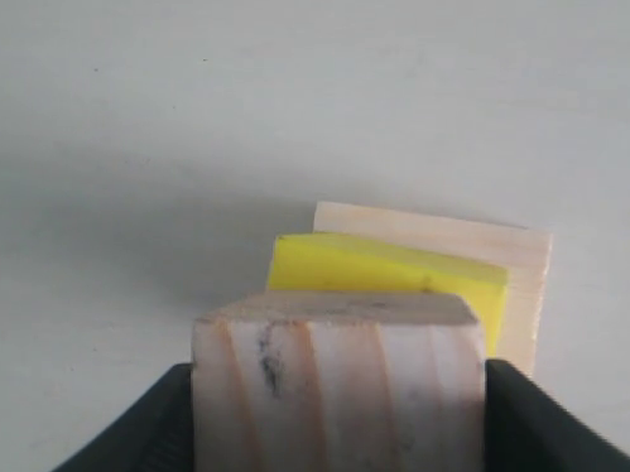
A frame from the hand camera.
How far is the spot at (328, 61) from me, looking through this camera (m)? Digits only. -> 0.306
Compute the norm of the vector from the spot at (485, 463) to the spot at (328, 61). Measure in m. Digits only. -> 0.236
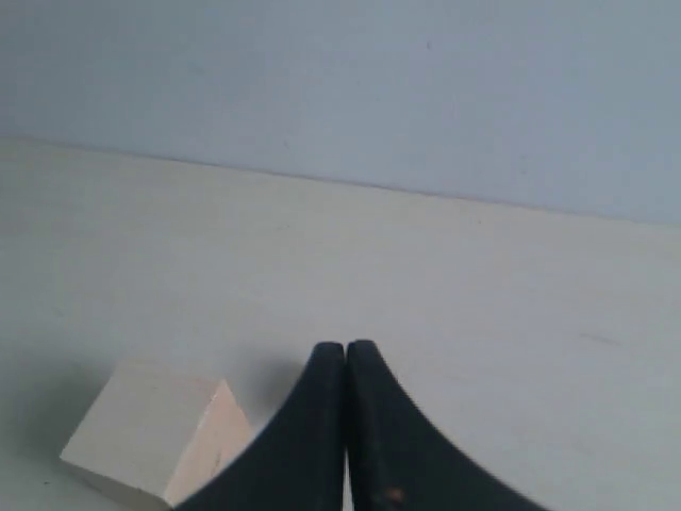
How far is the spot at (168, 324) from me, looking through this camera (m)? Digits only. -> 0.491
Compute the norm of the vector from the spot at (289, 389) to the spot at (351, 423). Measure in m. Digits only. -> 0.351
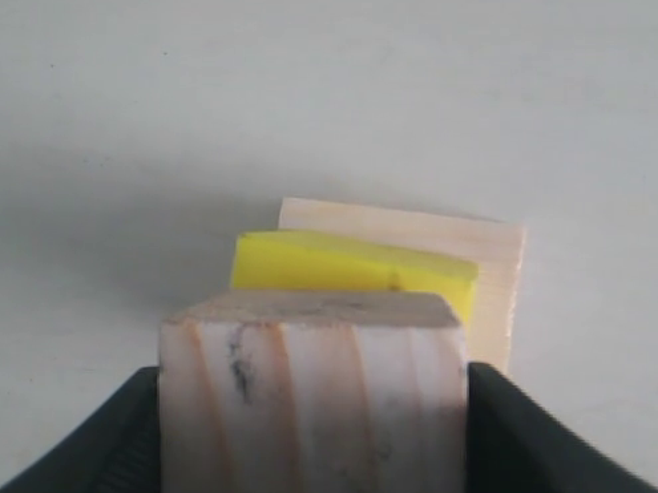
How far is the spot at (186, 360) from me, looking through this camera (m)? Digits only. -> 0.101
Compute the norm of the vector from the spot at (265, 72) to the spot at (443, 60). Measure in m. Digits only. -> 0.083
